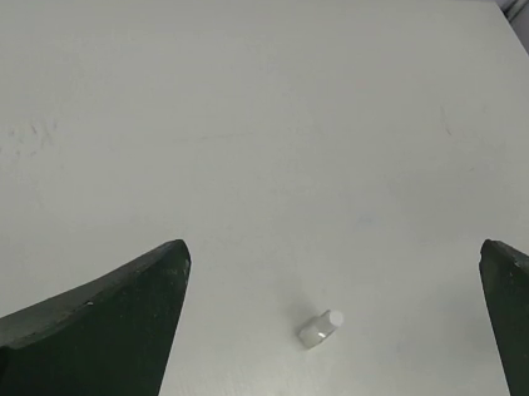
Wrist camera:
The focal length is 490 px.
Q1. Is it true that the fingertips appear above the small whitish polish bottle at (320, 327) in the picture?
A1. yes

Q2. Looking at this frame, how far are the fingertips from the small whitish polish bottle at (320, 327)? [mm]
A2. 371

